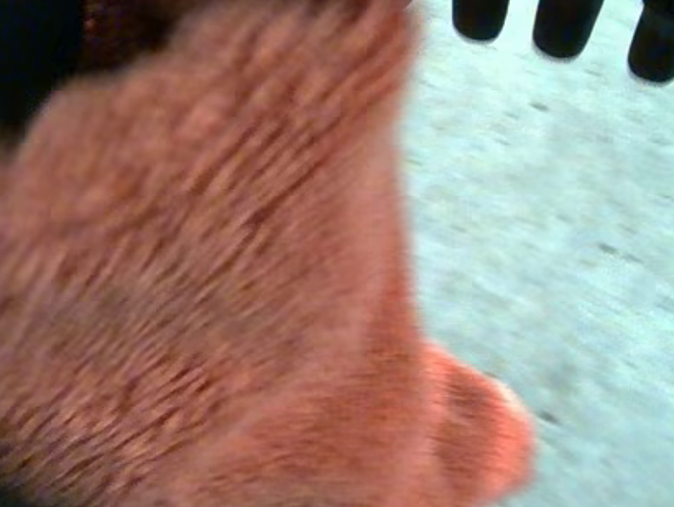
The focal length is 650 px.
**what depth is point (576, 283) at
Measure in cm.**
51 cm

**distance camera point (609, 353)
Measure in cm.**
50 cm

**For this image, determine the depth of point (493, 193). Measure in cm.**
53 cm

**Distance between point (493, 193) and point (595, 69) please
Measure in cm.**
14 cm

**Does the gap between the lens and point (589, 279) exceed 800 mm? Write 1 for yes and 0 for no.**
0

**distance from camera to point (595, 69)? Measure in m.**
0.55 m

